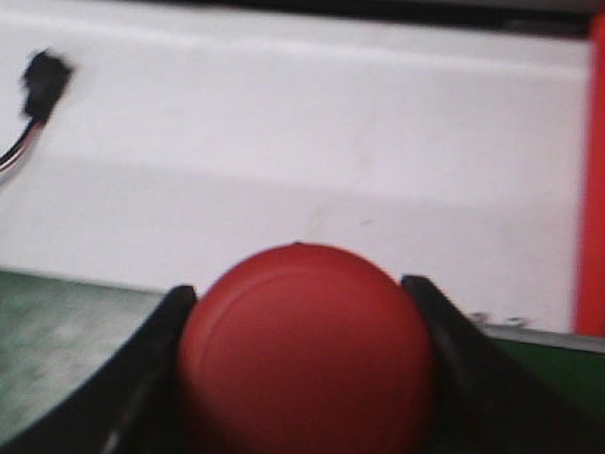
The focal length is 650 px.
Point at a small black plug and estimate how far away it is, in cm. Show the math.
Position in the image: (46, 77)
Edge pixels: (26, 114), (57, 57)
Span in pixels = √((57 − 26)² + (114 − 57)²) = 65 px
Physical span ≈ 3.7 cm
Depth = focal length × physical span / span in pixels = 650 × 3.7 / 65 = 37.0 cm
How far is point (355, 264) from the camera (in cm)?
9.4
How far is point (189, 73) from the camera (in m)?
0.374
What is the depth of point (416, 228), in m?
0.323
